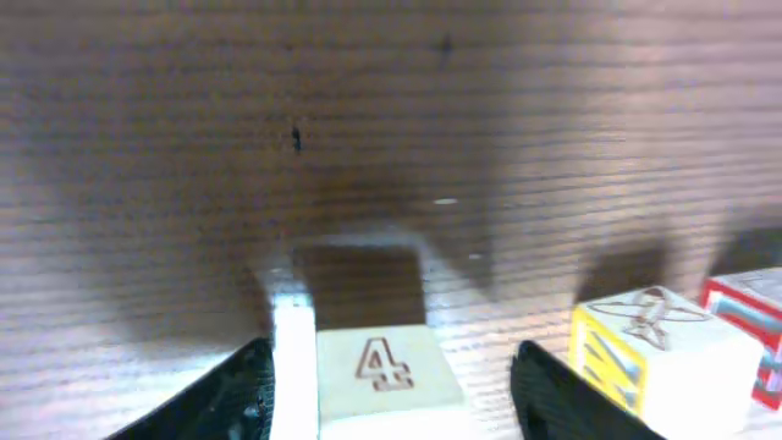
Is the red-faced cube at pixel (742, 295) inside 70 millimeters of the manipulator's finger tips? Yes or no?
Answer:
No.
